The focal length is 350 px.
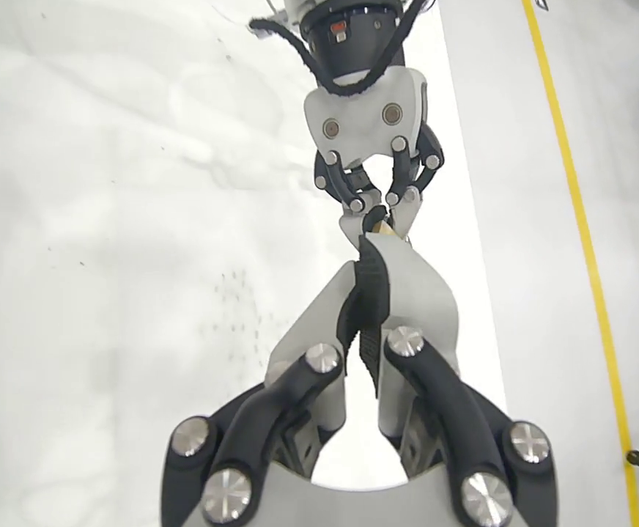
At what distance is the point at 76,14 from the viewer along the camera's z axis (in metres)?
0.373

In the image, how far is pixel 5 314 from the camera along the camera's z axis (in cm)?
30.6

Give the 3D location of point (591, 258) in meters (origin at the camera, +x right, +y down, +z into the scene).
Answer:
(1.462, -0.028, 1.733)

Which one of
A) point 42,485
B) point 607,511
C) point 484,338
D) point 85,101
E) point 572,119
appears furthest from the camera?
point 572,119

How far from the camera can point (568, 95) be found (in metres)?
1.971

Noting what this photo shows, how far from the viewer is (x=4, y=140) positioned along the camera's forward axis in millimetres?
330

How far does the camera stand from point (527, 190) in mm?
1660

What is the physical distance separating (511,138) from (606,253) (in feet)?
2.775

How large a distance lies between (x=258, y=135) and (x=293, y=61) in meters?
0.123

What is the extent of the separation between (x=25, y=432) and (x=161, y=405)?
0.364 feet

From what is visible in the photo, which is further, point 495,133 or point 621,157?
point 621,157

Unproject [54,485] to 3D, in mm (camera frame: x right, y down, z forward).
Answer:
(-225, 189, 294)

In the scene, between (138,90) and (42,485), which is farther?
(138,90)

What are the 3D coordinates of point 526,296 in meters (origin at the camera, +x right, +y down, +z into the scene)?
(0.950, 0.149, 1.516)

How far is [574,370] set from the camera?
152.6 centimetres

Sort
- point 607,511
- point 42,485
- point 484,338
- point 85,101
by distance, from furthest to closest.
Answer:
point 607,511
point 484,338
point 85,101
point 42,485

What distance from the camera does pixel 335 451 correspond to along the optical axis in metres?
0.372

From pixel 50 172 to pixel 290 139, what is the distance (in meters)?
0.249

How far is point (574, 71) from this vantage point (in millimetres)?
2059

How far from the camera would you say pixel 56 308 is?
0.318 meters

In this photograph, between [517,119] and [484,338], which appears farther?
[517,119]

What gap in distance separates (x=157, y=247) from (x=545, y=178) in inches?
78.05

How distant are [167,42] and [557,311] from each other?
5.962 feet
